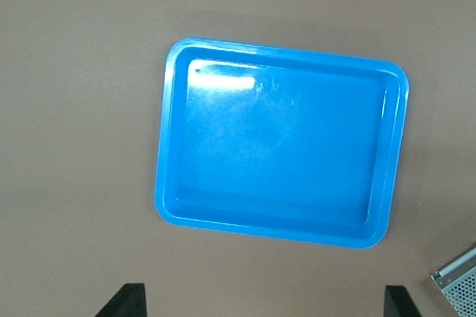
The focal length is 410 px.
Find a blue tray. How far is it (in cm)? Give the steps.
Position in the image: (281, 139)
Endpoints: (161, 128), (398, 158)
Size in pixels = √((398 − 161)² + (158 − 128)²) = 239 px
Physical size ≈ 33.7 cm
Distance = focal length × physical size / size in pixels = 410 × 33.7 / 239 = 57.8 cm
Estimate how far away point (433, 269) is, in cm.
61.6
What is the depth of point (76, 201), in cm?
60.9
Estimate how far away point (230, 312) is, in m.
0.628
